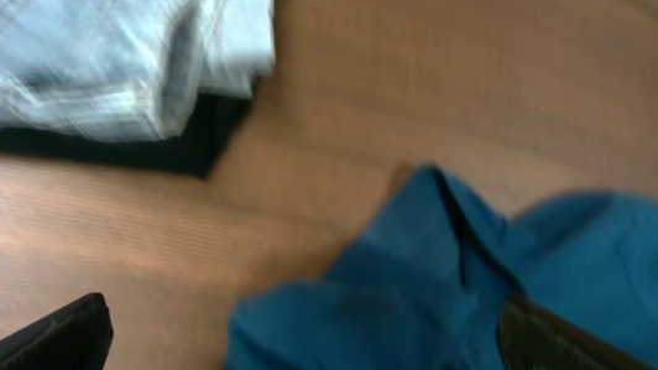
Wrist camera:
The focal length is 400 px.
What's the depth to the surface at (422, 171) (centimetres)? Somewhere near 31.2 centimetres.
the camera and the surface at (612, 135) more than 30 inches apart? No
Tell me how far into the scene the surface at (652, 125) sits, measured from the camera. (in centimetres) The depth is 44.8 centimetres.
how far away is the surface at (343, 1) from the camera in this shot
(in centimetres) Close to 31.6 centimetres.
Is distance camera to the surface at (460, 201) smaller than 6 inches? No
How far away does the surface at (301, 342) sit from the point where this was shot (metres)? Around 0.241 metres.
